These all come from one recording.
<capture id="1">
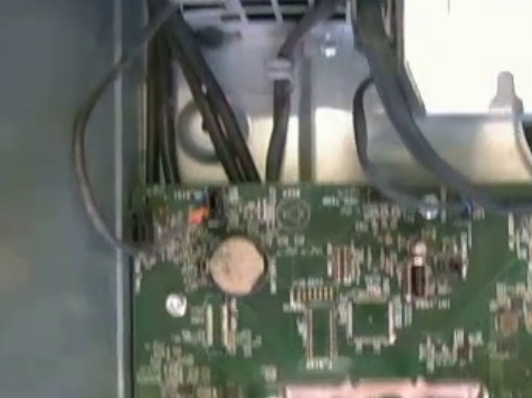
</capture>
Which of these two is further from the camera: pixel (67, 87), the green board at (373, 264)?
The green board at (373, 264)

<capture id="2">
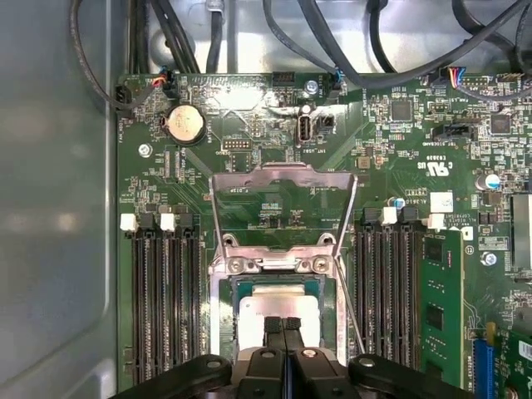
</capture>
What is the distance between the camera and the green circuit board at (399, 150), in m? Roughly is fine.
0.19 metres

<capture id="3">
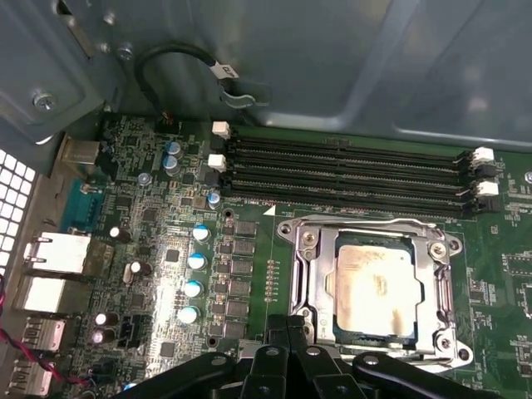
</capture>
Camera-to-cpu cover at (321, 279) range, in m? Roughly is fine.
0.17 metres

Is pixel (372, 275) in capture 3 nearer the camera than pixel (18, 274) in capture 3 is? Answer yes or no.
No

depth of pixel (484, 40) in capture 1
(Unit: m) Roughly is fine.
0.14 metres

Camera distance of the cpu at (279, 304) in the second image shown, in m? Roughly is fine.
0.18 metres

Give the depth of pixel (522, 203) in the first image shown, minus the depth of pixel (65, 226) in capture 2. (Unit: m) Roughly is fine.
0.07 metres

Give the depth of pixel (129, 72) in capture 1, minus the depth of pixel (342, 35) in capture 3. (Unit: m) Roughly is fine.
0.10 metres

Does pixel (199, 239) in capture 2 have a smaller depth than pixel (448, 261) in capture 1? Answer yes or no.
Yes

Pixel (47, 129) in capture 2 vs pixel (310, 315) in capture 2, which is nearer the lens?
Pixel (47, 129) in capture 2

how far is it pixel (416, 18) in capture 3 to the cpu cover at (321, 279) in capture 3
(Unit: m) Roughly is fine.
0.12 metres

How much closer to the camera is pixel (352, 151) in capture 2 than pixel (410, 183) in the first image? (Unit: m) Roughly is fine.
0.04 metres

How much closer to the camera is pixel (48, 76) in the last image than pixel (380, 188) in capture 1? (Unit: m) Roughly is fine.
0.11 metres

